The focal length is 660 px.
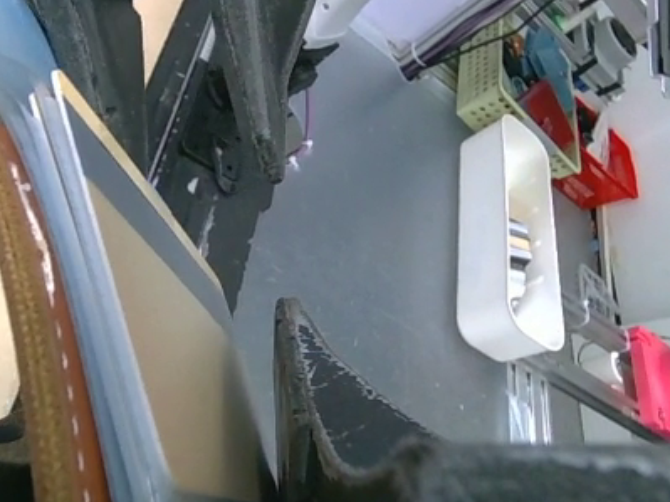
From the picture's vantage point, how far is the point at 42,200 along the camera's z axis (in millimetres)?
70

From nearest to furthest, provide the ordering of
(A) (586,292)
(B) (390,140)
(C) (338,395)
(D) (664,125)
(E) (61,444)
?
1. (E) (61,444)
2. (C) (338,395)
3. (B) (390,140)
4. (A) (586,292)
5. (D) (664,125)

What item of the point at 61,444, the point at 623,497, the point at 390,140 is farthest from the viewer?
the point at 390,140

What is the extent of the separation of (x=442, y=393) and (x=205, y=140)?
0.38 m

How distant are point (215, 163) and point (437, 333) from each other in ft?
1.08

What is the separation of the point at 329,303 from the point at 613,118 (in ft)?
10.60

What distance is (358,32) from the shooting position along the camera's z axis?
90.0 centimetres

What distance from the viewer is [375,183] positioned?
0.80 m

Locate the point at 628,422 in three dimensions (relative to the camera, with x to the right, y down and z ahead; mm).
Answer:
(406, 236, 965)

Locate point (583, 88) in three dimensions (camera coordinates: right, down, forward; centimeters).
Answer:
(54.5, -36.1, 147.0)

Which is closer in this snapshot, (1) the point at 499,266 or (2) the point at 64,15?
(2) the point at 64,15

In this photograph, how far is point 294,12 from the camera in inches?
5.72

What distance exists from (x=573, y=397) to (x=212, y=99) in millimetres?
625

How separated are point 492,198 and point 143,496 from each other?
0.82 metres

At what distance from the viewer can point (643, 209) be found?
314.2 centimetres

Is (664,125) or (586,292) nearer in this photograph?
(586,292)

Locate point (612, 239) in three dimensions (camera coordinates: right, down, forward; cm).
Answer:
(129.8, -6.1, 320.9)

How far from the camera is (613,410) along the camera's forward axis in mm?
948

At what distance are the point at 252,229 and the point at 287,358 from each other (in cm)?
53.7

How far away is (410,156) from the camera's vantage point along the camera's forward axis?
0.88m

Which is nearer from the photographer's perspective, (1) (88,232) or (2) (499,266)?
(1) (88,232)

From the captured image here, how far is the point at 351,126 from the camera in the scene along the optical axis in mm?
812

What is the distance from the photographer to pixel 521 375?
86.1 cm
